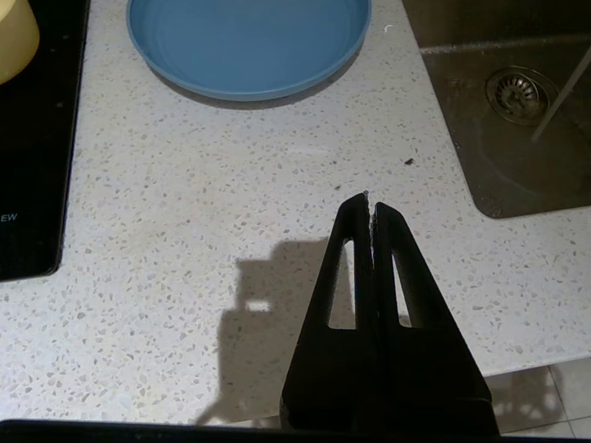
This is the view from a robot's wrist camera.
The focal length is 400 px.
Which object lies further away from the lens, the surface at (51, 312) or the surface at (123, 66)?

The surface at (123, 66), I'd say.

Find the depth of the surface at (162, 35).

13.4 inches.

How far away from the viewer does the surface at (301, 203) sit?

About 10.9 inches from the camera.

Depth reading at the surface at (5, 20)?

It's about 12.1 inches away.

